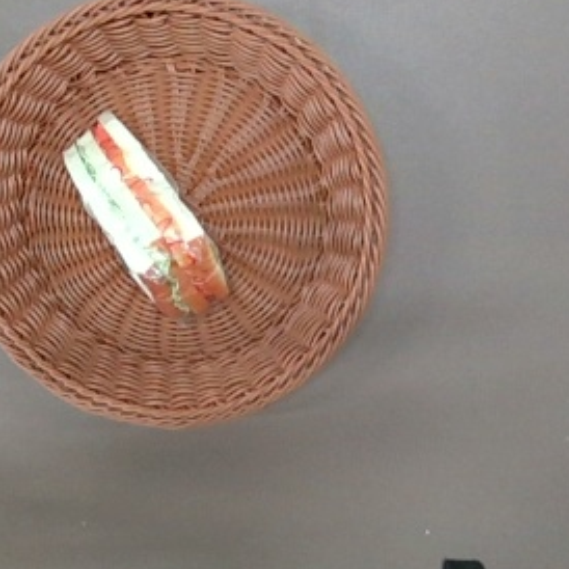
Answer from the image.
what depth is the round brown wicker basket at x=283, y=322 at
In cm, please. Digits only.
59.0

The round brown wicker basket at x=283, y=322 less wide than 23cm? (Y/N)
N

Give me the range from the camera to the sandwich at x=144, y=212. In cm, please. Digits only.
48.1

